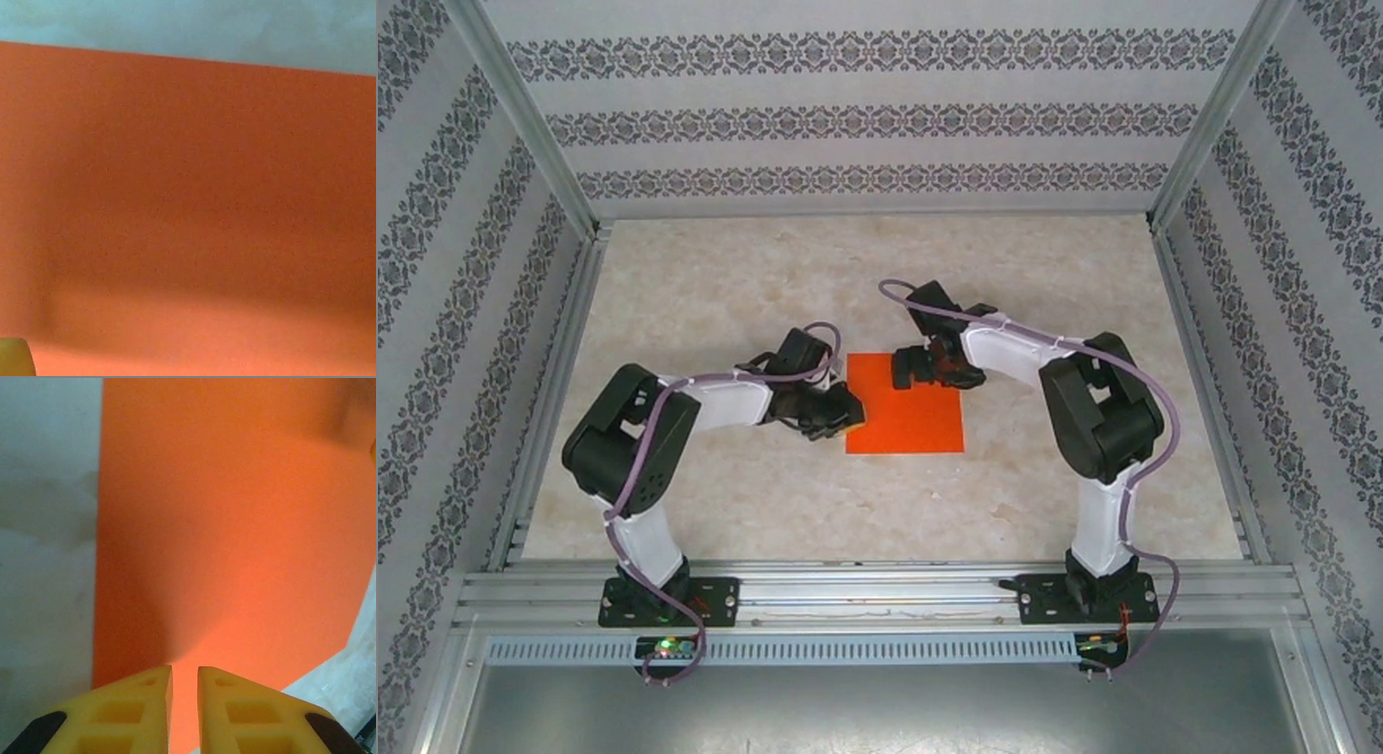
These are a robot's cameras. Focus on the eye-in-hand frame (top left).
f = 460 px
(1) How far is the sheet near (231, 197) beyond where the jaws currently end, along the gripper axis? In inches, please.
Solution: 0.8 in
